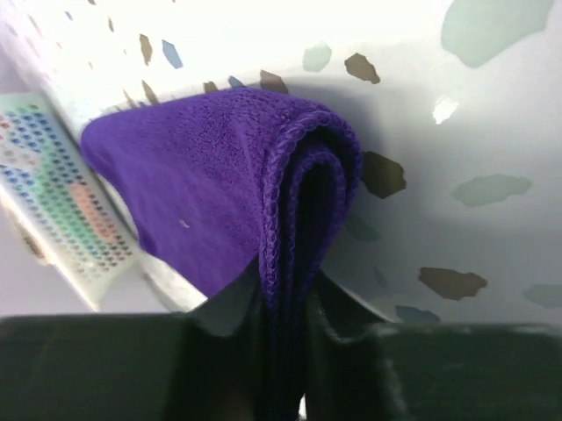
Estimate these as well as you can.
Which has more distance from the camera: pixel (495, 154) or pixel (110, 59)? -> Pixel (110, 59).
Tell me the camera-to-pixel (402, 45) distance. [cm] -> 7.3 centimetres.
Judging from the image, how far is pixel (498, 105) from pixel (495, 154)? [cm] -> 1.0 centimetres.
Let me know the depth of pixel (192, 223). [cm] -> 20.9 centimetres.
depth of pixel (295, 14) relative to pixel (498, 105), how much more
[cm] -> 2.4 centimetres.
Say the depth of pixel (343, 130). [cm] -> 8.9 centimetres.
